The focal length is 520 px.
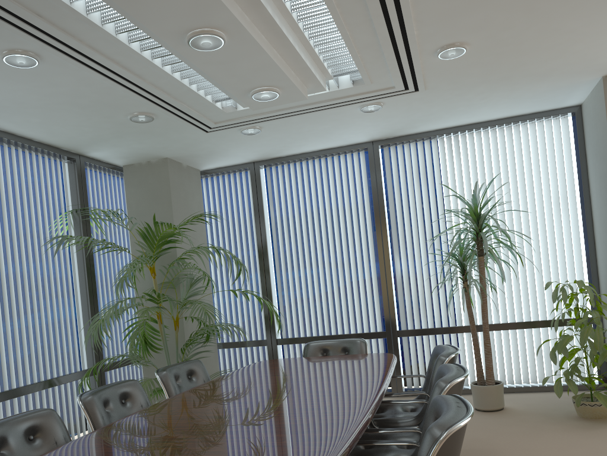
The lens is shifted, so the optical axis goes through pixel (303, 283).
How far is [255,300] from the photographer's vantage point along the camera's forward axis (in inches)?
267

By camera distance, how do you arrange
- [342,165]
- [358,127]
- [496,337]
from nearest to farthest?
[358,127] < [496,337] < [342,165]

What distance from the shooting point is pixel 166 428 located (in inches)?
107

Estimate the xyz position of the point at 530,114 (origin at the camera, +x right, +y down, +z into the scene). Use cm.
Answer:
(247, -184, 570)

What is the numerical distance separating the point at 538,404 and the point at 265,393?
10.7ft

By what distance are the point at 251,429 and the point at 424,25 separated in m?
2.77

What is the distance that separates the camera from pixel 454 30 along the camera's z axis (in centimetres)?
355

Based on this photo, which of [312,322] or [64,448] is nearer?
[64,448]

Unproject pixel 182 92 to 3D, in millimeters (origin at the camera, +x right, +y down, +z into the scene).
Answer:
(-963, -1517, 4151)

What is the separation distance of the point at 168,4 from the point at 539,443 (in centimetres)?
397

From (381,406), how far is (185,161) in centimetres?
382

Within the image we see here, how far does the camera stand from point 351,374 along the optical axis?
12.3ft

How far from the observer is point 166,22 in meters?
2.73

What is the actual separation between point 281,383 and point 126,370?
315 centimetres

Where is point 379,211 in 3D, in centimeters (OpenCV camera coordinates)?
(91, -86, 623)

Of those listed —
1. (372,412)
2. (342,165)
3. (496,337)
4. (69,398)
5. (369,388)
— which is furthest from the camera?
(342,165)

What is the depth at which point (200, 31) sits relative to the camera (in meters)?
2.83

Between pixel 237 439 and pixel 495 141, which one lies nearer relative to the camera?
pixel 237 439

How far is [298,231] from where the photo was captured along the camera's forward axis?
660cm

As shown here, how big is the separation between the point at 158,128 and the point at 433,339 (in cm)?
379

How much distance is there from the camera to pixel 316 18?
3221mm

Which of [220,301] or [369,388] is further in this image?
[220,301]

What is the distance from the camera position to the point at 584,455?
378cm
